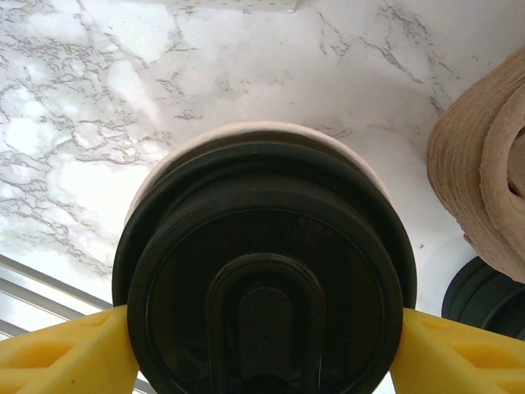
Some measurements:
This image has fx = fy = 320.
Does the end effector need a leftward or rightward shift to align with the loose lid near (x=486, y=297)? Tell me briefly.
Pretty sure it's right.
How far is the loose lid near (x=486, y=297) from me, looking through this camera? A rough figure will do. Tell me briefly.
About 19 cm from the camera.
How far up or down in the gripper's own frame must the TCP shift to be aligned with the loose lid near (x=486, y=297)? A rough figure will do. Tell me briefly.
Move the gripper 6 cm down.
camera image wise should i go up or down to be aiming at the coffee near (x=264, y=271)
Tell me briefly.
Up, in its own frame.
